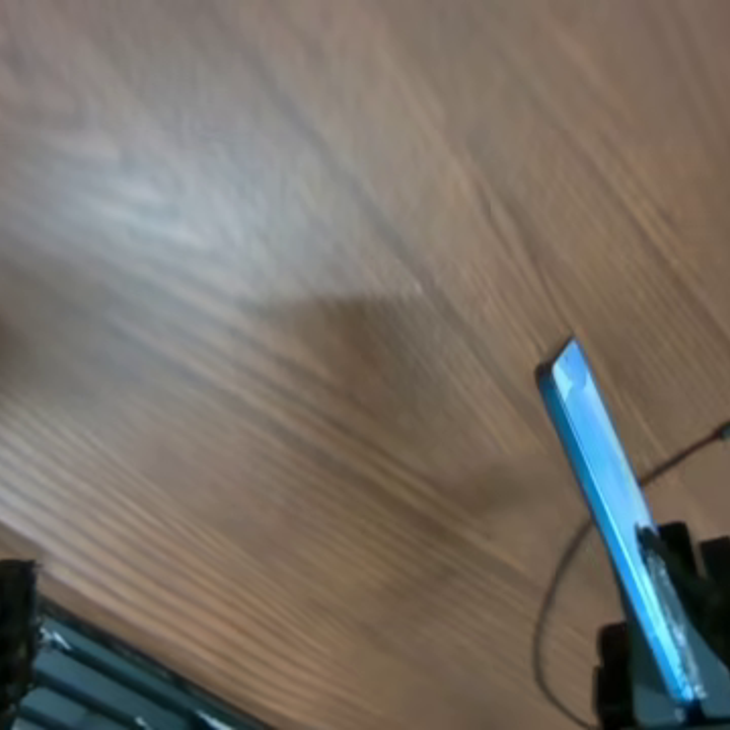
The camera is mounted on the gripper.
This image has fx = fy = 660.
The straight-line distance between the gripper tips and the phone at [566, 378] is 8 inches.
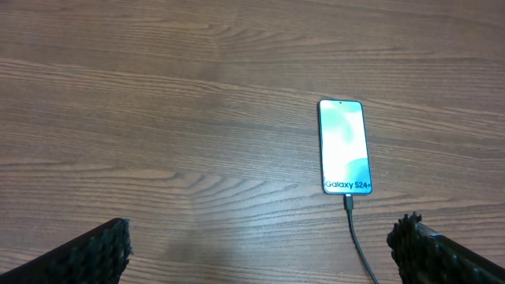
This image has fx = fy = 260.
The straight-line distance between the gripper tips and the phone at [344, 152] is 13 inches.
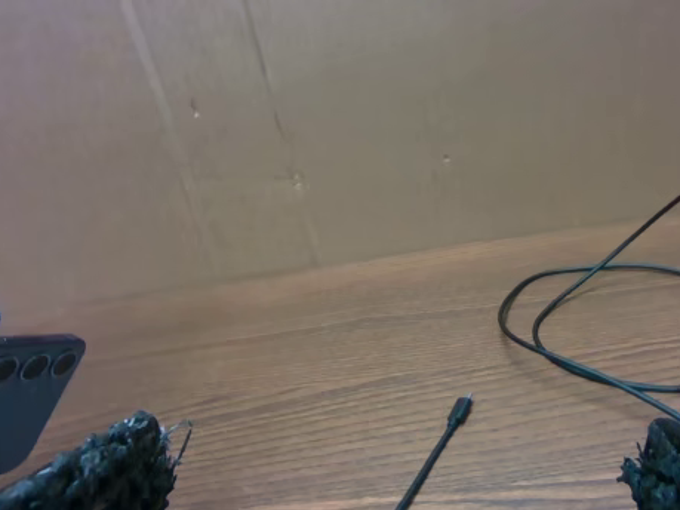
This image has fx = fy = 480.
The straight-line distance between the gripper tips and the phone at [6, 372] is 9 inches.
